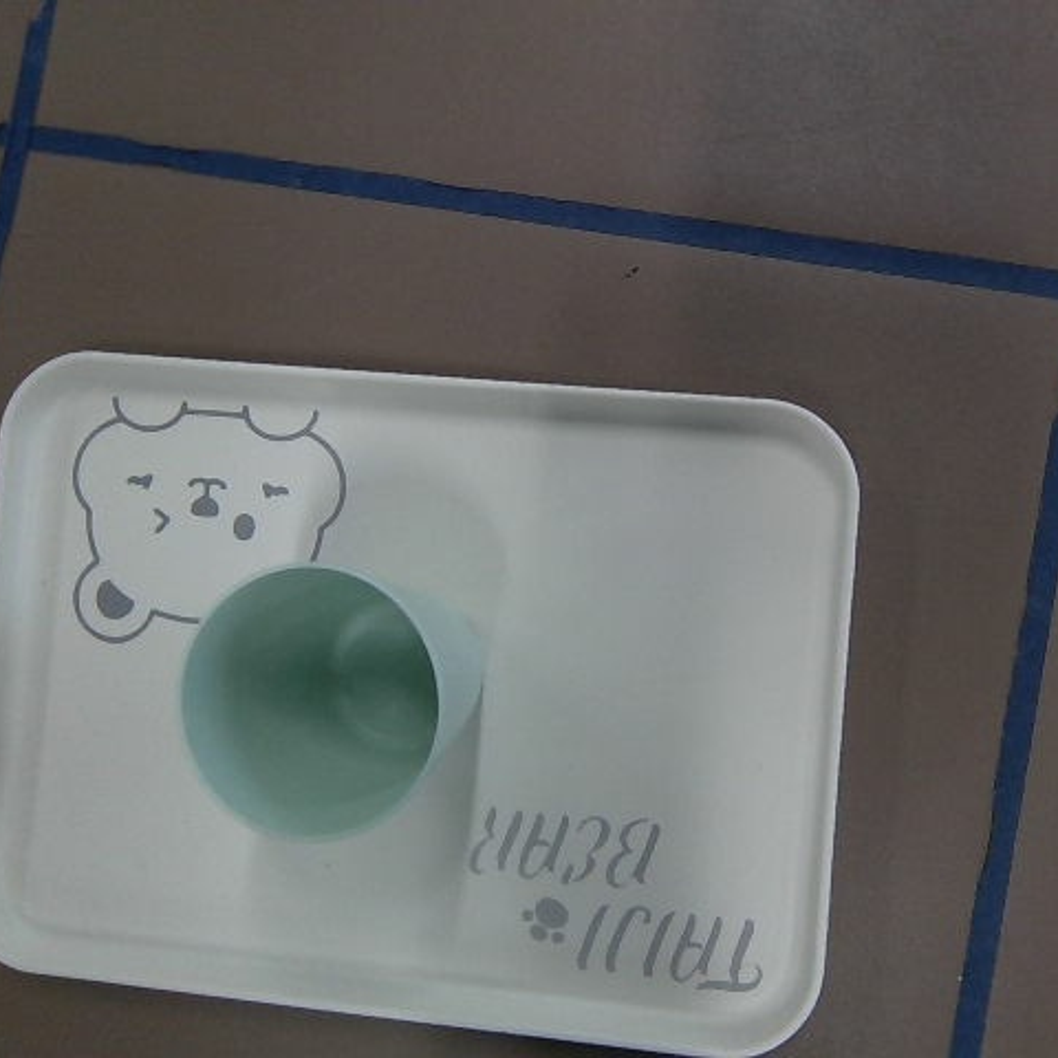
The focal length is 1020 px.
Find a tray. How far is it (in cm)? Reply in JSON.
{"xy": [679, 574], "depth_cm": 35.6}
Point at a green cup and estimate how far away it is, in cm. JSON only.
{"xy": [325, 697], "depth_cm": 35.6}
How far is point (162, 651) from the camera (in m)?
0.369
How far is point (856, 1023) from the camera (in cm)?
34.5
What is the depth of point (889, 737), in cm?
34.9
